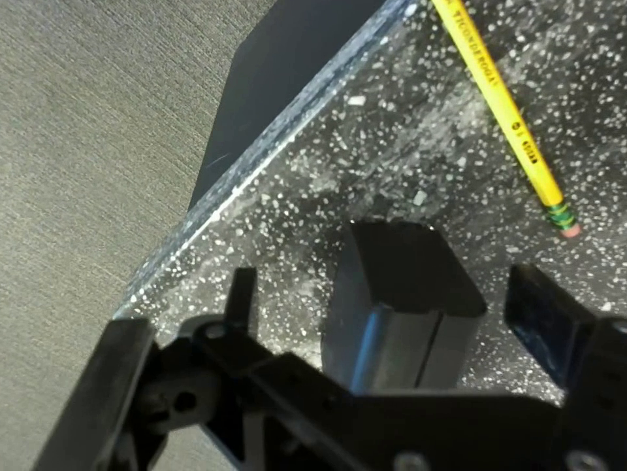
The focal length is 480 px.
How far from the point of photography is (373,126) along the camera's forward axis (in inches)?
7.02

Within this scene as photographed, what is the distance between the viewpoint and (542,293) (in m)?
0.143

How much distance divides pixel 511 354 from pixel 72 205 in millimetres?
1118

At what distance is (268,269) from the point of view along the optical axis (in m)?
0.205

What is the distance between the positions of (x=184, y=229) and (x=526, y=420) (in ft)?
0.505

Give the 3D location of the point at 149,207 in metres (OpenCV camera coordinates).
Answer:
(-0.392, -0.067, 1.140)

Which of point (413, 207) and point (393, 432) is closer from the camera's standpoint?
point (393, 432)

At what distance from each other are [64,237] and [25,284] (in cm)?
19.0

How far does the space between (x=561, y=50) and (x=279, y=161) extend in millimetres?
106

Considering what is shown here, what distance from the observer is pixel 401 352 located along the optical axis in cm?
14.9

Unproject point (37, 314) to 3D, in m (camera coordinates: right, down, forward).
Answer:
(-0.745, 0.214, 1.275)

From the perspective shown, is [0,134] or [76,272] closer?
[0,134]

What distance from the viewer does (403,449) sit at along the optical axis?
0.072m

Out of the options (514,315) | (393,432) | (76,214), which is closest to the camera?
(393,432)

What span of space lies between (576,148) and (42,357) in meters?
1.504

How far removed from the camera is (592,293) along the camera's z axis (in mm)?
222

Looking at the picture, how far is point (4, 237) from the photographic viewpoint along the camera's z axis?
45.60 inches

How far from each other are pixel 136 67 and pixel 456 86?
3.140 feet

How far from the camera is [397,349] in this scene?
0.148 m

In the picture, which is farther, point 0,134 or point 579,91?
point 0,134

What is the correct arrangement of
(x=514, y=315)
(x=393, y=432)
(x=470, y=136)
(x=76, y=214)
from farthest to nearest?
1. (x=76, y=214)
2. (x=470, y=136)
3. (x=514, y=315)
4. (x=393, y=432)

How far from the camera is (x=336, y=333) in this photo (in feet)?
0.631

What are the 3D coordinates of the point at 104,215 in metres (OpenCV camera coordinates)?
(-0.503, -0.048, 1.143)
